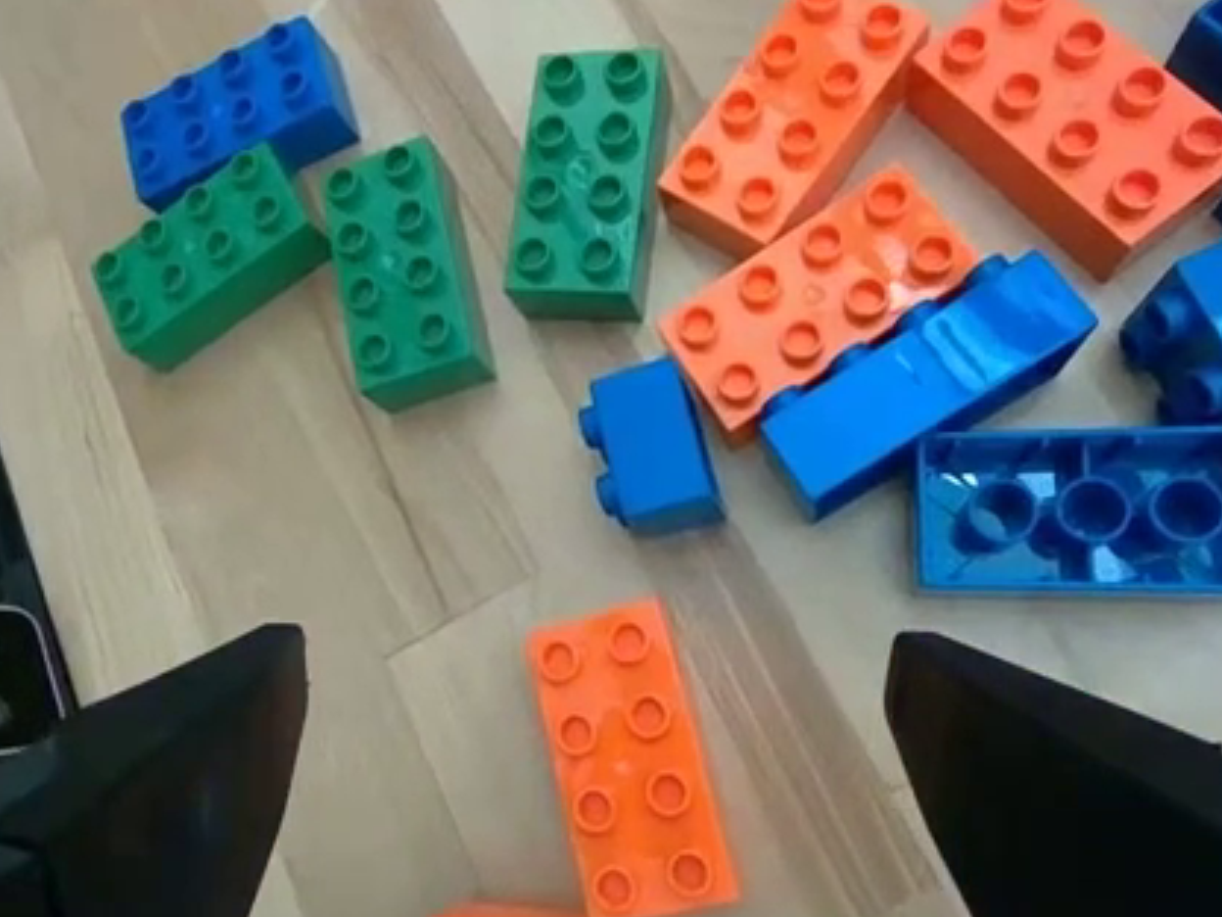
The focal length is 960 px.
<question>Which of the orange block seen at (812, 95) or the small green studded plastic brick seen at (230, 245) leaves more empty space between itself and the bottom of the image?</question>
<answer>the orange block</answer>
<question>I want a half-size crop that excludes the orange block seen at (812, 95). Which half do I discard, left or right?</question>
<answer>right</answer>
<question>Reading the picture as a north-up map, is the blue block seen at (988, 342) further north than the orange block seen at (812, 95)?</question>
<answer>no</answer>
<question>Is the orange block seen at (812, 95) closer to the image's right edge than to its left edge?</question>
<answer>yes</answer>
<question>With x set to the small green studded plastic brick seen at (230, 245)'s center column, would img[:, :x] contain the green block seen at (583, 230)'s center?</question>
<answer>no</answer>
<question>If the camera image were flipped horizontally, on which side of the blue block seen at (988, 342) would the green block seen at (583, 230) appear, left or right?</question>
<answer>right</answer>
